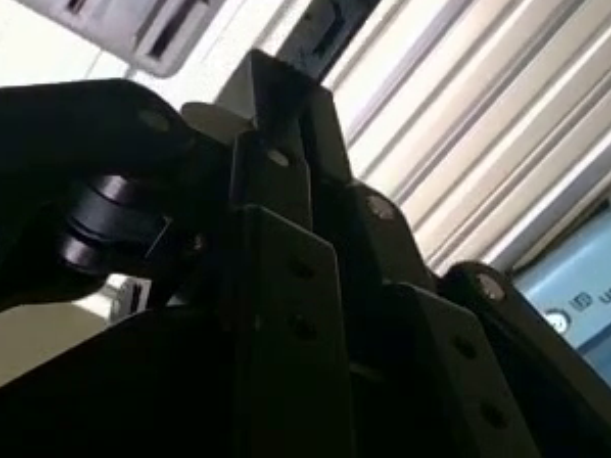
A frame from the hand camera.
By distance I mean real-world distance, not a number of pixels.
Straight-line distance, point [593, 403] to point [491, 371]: 1.9 centimetres.
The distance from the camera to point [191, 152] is 10.8 centimetres.
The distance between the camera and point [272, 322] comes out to 8.1 centimetres.
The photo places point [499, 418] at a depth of 8.4 centimetres.
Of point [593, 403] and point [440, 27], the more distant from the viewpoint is point [440, 27].
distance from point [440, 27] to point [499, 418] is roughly 27.9 centimetres
